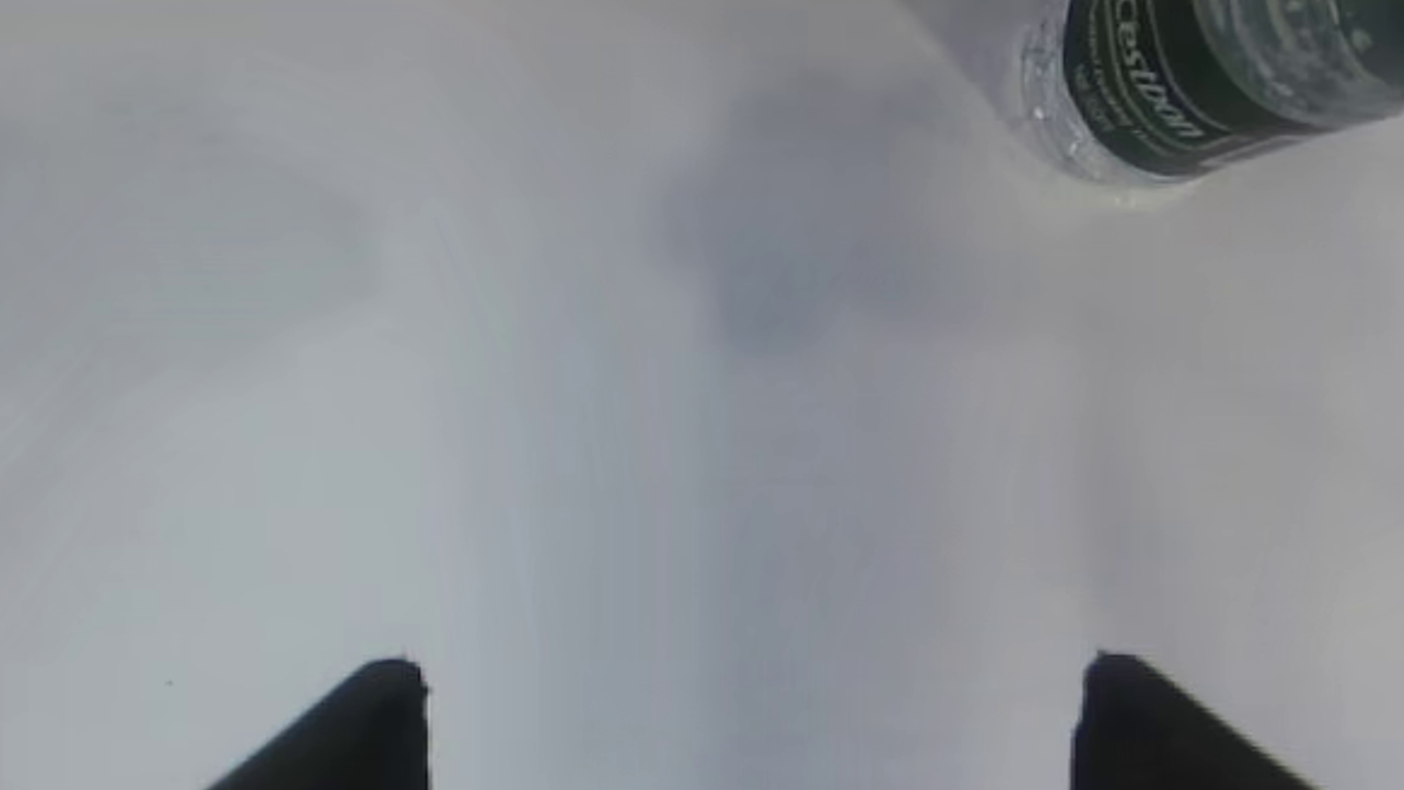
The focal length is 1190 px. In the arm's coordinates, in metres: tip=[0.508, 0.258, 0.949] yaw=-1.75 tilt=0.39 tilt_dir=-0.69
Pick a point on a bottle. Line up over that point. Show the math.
Bottle: at (1257, 20)
Spot straight below the gripper: (602, 538)
Error right in the picture ≈ 0.110 m
Error up in the picture ≈ 0.103 m
Picture right, in the arm's axes = (cos(yaw), sin(yaw)) = (cos(-1.75), sin(-1.75)) = (-0.178, -0.984)
Picture up, in the arm's axes = (-sin(yaw), cos(yaw)) = (0.984, -0.178)
Move = error right × picture right + error up × picture up = 0.110 × (-0.178, -0.984) + 0.103 × (0.984, -0.178) = (0.082, -0.127) m
New position = tip + move = (0.508, 0.258) + (0.082, -0.127) = (0.590, 0.131) m
Distance to move = √(0.082² + (-0.127)²) = 0.151 m
Lined up before the move (within 0.02 m)? 0.151 ≥ 0.02, so no
